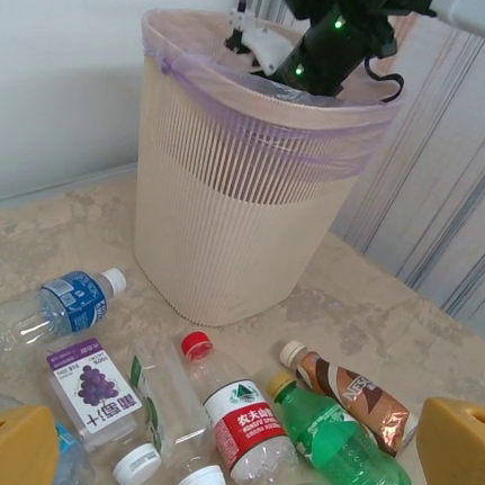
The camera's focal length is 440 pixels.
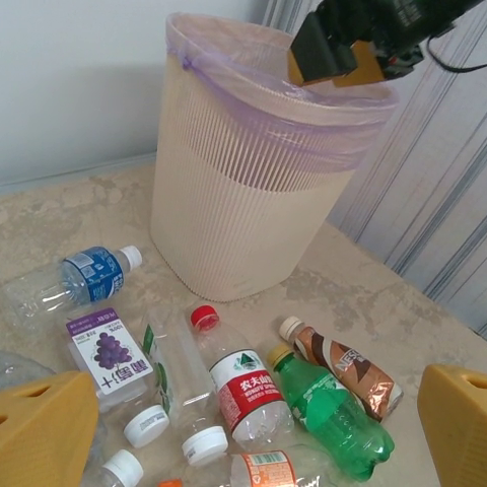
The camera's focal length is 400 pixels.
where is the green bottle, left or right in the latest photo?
Right
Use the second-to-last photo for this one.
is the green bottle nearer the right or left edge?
Right
